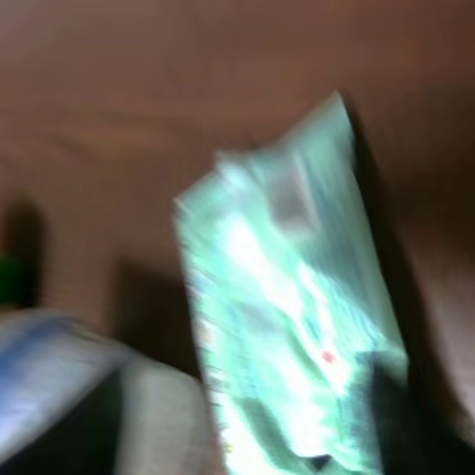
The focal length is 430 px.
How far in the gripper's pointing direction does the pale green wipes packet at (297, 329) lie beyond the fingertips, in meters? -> Approx. 0.045 m.
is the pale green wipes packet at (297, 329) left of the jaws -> No.
